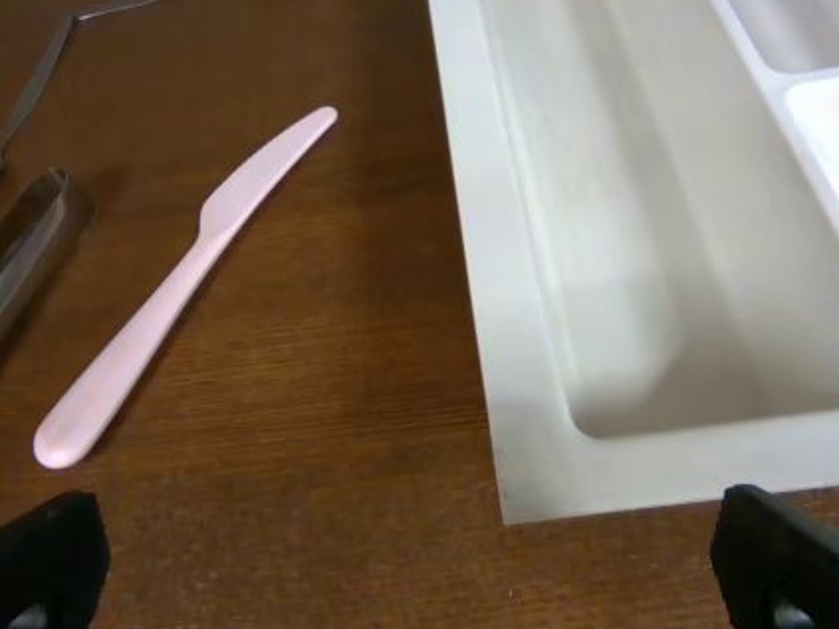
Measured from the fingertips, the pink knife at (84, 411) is 166 mm away.
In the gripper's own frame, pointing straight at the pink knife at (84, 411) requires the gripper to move down.
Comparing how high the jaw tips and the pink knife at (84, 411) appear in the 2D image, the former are lower.
